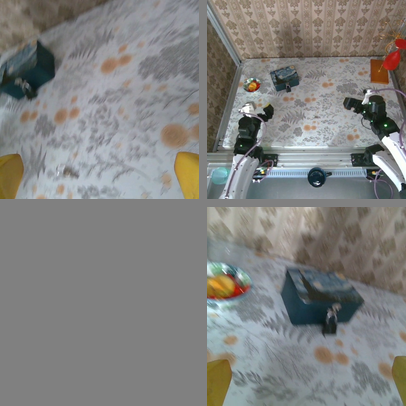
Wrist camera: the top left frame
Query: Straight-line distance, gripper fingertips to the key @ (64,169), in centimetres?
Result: 27.2
